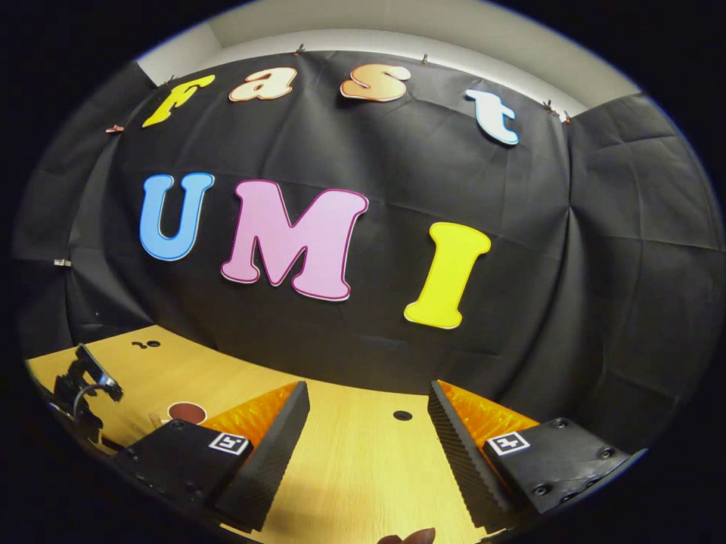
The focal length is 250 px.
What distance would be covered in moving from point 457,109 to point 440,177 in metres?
0.314

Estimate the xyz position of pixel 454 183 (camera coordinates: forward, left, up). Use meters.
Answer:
(0.584, -0.244, 0.270)

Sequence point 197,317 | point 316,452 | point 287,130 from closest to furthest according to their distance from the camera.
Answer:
point 316,452 < point 287,130 < point 197,317

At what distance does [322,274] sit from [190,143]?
2.254 ft

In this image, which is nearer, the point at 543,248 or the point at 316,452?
the point at 316,452

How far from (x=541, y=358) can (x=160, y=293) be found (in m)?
1.304

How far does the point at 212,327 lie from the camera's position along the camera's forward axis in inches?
25.70

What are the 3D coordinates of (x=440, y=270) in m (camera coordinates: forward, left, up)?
(0.600, -0.198, 0.006)

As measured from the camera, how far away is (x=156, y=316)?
65.6cm

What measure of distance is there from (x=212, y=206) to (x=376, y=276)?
0.522m

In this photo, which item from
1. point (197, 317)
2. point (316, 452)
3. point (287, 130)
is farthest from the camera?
point (197, 317)

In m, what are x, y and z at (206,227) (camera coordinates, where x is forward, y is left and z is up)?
(0.595, 0.456, 0.152)

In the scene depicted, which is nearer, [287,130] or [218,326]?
[287,130]

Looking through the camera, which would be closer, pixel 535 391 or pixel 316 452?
pixel 316 452

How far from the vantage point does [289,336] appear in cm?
64.5

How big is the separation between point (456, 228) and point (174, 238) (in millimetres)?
823

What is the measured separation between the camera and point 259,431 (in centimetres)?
7.7

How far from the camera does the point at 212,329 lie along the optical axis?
25.83 inches

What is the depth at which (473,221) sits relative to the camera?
0.592m

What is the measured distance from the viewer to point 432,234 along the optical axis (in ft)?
1.943

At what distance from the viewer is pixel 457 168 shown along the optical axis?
58.2cm

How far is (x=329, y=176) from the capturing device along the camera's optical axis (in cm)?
57.9

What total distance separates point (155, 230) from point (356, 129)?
2.345 ft
